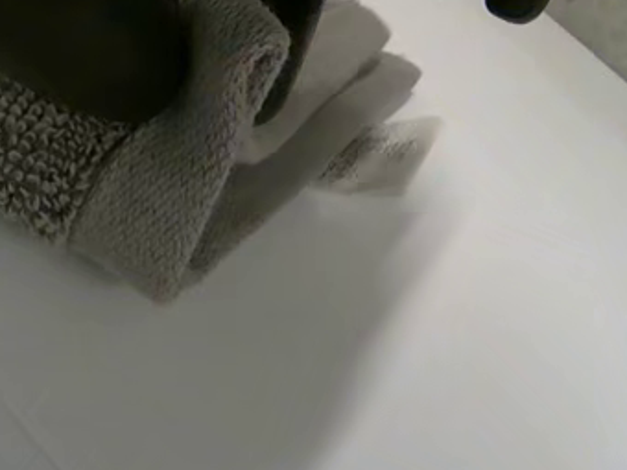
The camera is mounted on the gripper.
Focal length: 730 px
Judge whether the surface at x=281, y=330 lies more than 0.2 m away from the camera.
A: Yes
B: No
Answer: A
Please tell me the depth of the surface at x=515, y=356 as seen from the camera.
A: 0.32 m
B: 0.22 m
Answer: A
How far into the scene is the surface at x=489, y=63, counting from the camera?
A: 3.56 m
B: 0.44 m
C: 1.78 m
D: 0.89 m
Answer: B
